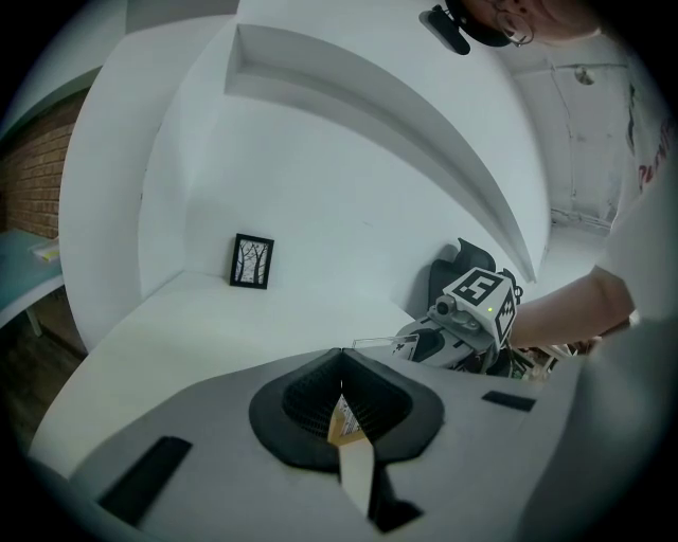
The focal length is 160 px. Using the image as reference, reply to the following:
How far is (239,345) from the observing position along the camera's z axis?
243 mm

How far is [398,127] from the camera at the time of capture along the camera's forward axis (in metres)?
0.46

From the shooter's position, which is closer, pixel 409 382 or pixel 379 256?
pixel 409 382

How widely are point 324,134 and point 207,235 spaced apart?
0.47m

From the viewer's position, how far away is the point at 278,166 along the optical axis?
15.61 inches

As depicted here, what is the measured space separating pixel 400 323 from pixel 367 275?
219mm

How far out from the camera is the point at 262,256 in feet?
1.47

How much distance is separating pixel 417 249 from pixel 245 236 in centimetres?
67.4

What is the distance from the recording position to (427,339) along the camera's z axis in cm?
18.5

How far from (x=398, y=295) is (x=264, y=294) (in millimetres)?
574

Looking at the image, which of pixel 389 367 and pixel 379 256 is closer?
pixel 389 367

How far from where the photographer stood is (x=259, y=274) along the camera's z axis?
1.476 ft

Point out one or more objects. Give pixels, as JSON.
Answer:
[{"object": "card", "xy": [346, 426]}]

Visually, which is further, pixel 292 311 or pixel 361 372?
pixel 292 311

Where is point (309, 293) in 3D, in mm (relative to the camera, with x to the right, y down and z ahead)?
(-103, 79, 539)

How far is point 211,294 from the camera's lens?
33.9cm

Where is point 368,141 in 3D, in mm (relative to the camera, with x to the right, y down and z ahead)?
(95, -440, 451)

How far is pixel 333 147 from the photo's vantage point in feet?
1.40
